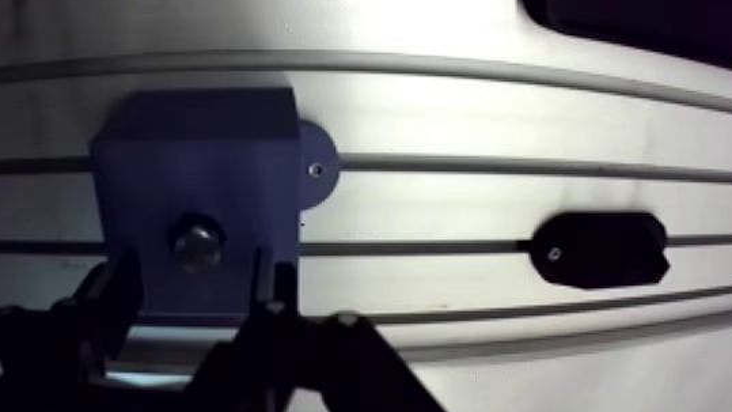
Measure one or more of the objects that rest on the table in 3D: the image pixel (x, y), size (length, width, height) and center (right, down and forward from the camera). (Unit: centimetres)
1. black plastic part: [586, 250]; [9.7, 3.5, 3.9]; [14.7, 2.2, 28.5] cm

